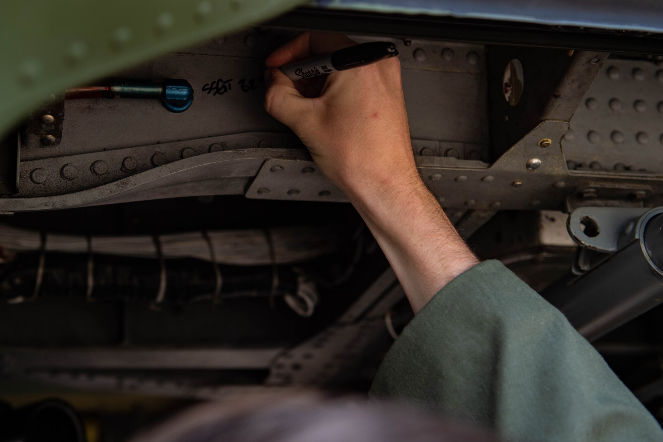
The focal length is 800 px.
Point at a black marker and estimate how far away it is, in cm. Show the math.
Location: (340, 60)
Edges: (281, 72), (394, 46)
Size in pixels = √((394 - 281)² + (72 - 46)²) = 116 px
Actual size ≈ 10.2 cm
Depth = focal length × actual size / size in pixels = 800 × 10.2 / 116 = 70.3 cm
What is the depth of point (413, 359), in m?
0.702
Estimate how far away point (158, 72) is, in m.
0.789
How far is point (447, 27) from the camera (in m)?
0.621
